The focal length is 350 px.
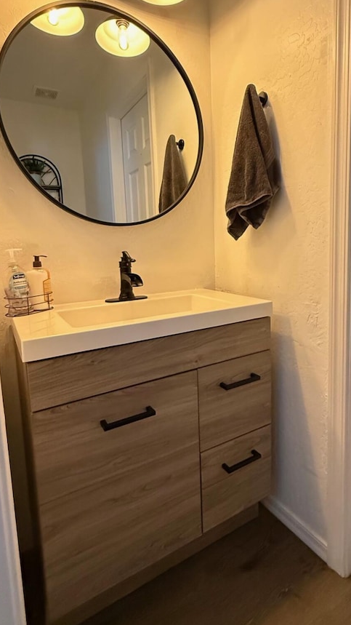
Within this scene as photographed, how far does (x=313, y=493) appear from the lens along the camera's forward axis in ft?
4.15

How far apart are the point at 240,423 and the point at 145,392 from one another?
1.32 ft

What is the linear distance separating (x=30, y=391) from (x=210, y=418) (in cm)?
55

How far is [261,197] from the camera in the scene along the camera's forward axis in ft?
3.77

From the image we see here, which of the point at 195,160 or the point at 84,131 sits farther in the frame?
the point at 195,160

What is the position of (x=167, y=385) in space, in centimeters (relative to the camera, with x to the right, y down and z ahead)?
(-2, 20, 102)

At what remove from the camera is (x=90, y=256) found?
4.31 ft

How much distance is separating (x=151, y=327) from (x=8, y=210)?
653 millimetres

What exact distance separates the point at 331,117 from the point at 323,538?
1.37 meters

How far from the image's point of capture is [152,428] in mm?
1016

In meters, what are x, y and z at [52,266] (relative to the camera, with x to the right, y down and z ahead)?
(-0.44, -0.17, 1.26)

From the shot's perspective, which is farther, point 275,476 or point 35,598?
point 275,476

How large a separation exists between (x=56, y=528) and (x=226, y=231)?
3.88 ft

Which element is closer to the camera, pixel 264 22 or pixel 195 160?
pixel 264 22

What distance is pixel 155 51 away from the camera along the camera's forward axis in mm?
1303

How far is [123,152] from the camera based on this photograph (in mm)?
1321

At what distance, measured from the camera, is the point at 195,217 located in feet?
4.97

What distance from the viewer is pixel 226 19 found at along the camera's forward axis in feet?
4.31

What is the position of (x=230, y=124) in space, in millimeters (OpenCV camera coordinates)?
(228, -775, 1367)

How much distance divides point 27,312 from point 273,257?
88 centimetres

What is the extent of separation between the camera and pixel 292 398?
4.24 feet
